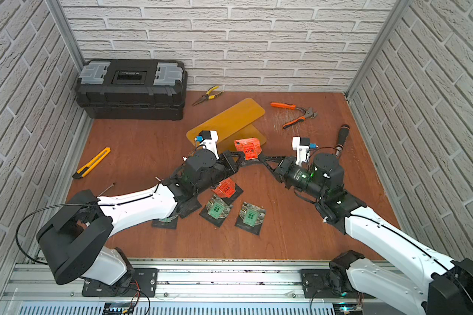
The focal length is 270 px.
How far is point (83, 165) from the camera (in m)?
0.979
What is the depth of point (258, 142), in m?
0.830
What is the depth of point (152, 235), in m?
0.843
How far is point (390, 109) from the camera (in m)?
0.999
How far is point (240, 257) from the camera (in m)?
0.804
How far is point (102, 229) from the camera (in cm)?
43.2
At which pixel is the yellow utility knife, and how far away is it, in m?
(92, 162), 0.986 m
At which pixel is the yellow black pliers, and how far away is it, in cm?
(201, 99), 119.8 cm
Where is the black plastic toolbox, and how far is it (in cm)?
(155, 90), 100.3 cm
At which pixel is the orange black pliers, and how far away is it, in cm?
(309, 113), 114.5 cm
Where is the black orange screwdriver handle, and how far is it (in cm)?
(344, 130), 108.1 cm
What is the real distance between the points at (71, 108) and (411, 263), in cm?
113.5
